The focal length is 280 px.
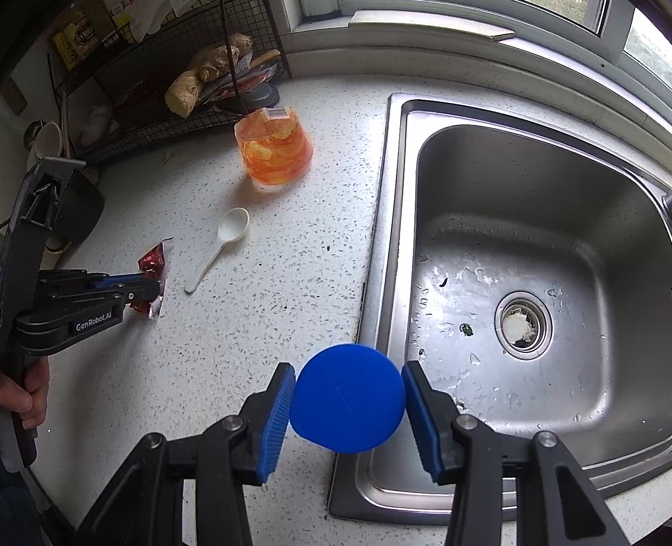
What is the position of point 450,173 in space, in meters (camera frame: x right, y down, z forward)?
(0.137, -0.123, 0.303)

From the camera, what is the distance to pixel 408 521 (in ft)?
0.366

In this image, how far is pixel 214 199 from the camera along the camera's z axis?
0.779ft

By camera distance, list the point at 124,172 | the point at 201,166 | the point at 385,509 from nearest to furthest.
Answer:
the point at 385,509 < the point at 201,166 < the point at 124,172

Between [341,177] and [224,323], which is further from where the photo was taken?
[341,177]

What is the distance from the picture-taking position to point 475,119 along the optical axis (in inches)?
9.76

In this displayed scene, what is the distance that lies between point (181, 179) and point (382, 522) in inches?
13.78

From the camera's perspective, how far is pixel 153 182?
0.274m

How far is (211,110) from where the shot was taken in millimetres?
250

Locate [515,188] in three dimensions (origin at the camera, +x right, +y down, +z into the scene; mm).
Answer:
(235, -117, 305)

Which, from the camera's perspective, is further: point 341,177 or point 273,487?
point 341,177

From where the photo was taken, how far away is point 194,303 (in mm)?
195

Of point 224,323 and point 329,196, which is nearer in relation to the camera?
point 224,323

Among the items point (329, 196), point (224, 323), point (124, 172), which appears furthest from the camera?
point (124, 172)

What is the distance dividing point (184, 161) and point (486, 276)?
422mm

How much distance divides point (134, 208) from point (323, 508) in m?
0.346

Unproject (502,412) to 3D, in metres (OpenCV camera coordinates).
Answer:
(0.211, 0.174, 0.277)

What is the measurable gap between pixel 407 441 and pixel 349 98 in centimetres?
33.2

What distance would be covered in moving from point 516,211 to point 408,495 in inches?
15.00

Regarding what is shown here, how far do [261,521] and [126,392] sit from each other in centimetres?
15.2

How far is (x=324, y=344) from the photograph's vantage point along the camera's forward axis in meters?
0.168

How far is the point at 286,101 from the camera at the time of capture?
11.53 inches

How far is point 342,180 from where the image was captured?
0.222 meters
